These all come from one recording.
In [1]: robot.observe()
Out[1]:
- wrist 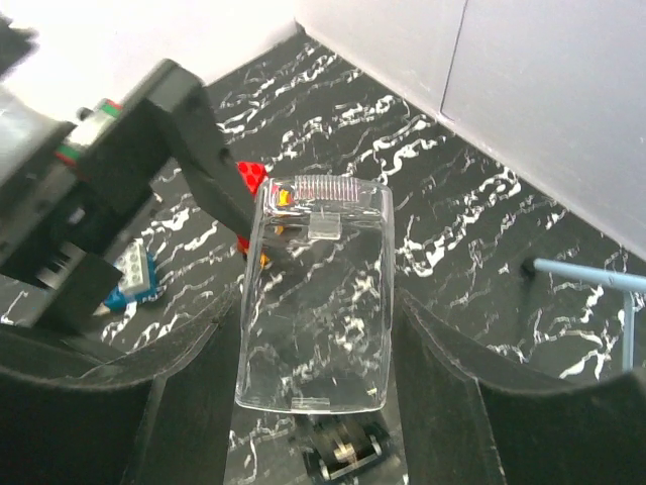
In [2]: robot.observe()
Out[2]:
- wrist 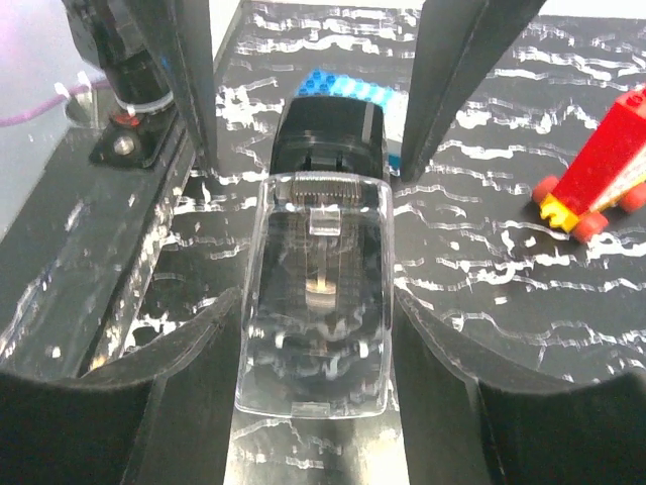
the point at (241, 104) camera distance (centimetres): 45.3
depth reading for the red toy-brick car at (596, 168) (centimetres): 29.7
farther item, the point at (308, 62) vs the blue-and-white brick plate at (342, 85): point at (308, 62)
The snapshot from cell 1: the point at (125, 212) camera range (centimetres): 18.9
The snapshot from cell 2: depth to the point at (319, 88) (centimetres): 40.3
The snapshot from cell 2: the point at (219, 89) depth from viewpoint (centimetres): 46.8
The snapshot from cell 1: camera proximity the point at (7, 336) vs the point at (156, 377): point at (156, 377)
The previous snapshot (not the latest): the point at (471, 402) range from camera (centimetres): 6.6
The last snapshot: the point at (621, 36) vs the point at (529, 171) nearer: point at (529, 171)
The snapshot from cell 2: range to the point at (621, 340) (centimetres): 30.1
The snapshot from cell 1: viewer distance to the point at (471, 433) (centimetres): 6.6
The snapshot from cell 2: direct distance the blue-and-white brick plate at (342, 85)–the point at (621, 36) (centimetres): 41.5
